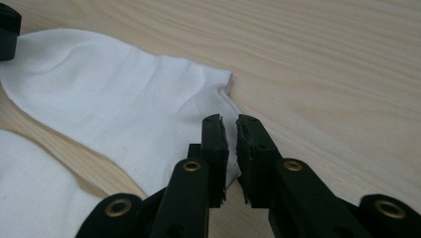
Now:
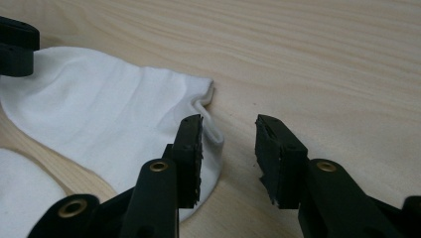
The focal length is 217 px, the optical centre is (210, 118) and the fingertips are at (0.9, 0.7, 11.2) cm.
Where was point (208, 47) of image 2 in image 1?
[224, 42]
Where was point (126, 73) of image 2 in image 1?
[141, 61]
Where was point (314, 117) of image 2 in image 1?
[329, 113]
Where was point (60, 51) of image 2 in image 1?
[68, 33]
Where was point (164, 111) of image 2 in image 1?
[183, 99]
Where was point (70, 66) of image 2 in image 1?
[80, 50]
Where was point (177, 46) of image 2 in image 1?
[193, 38]
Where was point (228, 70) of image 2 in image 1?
[245, 65]
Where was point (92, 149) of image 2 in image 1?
[105, 133]
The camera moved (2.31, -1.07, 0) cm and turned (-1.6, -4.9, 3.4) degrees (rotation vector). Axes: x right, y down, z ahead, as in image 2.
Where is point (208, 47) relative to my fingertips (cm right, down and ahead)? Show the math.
Same point in image 1: (224, 42)
Lens distortion: small
Corrected for the turn = (224, 42) rotated by (1.6, 4.9, -3.4) degrees = (238, 33)
Disparity in x = 238 - 208 = 30 px
Pixels from centre = 238 - 210 = 28 px
Depth = (focal length * move right - pixels from centre * move ahead) / disparity = (217 * 2.31 - 28 * 0) / 30 = (501.27 - 0) / 30 = 501.27 / 30 = 16.7 cm
Right of the camera = (x - centre x) * depth / focal length = (208 - 210) * 16.7 / 217 = -0.2 cm
Down from the camera = (y - centre y) * depth / focal length = (47 - 118) * 16.7 / 217 = -5.5 cm
From the fingertips = (right, down, depth) - fingertips = (-0.2, -5.5, 16.7) - (0.9, 0.7, 11.2) = (-1.1, -6.2, 5.5) cm
Between the fingers? no
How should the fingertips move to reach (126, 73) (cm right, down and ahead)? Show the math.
Same point in image 1: (141, 61)
Lens distortion: small
Corrected for the turn = (141, 61) rotated by (1.6, 4.9, -3.4) degrees = (157, 60)
Disparity in x = 157 - 126 = 31 px
Pixels from centre = 157 - 210 = -53 px
Depth = (focal length * move right - pixels from centre * move ahead) / disparity = (217 * 2.31 - (-53) * 0) / 31 = (501.27 - 0) / 31 = 501.27 / 31 = 16.2 cm
Right of the camera = (x - centre x) * depth / focal length = (126 - 210) * 16.2 / 217 = -6.3 cm
Down from the camera = (y - centre y) * depth / focal length = (73 - 118) * 16.2 / 217 = -3.4 cm
From the fingertips = (right, down, depth) - fingertips = (-6.3, -3.4, 16.2) - (0.9, 0.7, 11.2) = (-7.2, -4.1, 5.0) cm
Between the fingers? no
